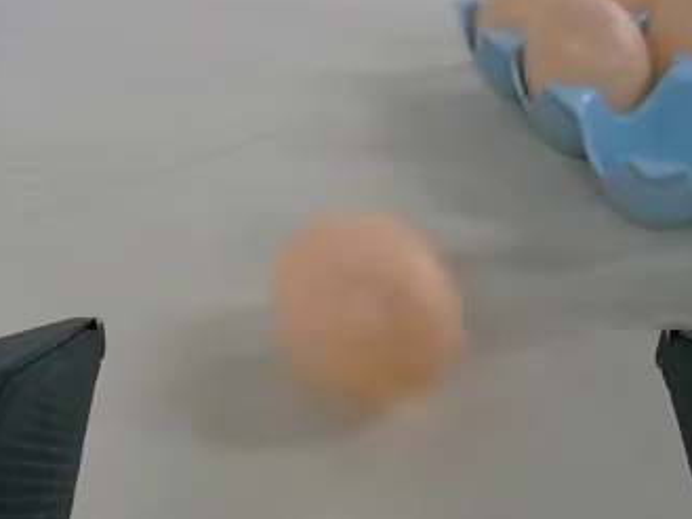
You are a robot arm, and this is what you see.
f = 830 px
What's the range from the camera to the surface at (295, 433)?
(A) 27.7 cm
(B) 18.2 cm
-> B
Is the surface at (541, 76) out past 66 cm from the camera?
(A) Yes
(B) No
-> B
I want the one farther from the camera, the surface at (459, 112) or the surface at (674, 349).
(A) the surface at (459, 112)
(B) the surface at (674, 349)
-> A
Let me know the depth of the surface at (278, 274).
(A) 19.0 cm
(B) 12.2 cm
-> A
Tell me if the surface at (499, 234) is nearer to the camera than 10 cm.
(A) No
(B) Yes
-> A
From the camera, how far is the surface at (320, 356)?
(A) 18.5 cm
(B) 38.8 cm
(C) 26.8 cm
(D) 12.7 cm
-> A
How far apart are the surface at (541, 76) and the surface at (499, 234) in real space, point to point?
(A) 8.4 cm
(B) 3.5 cm
(C) 2.2 cm
(D) 5.4 cm
-> D
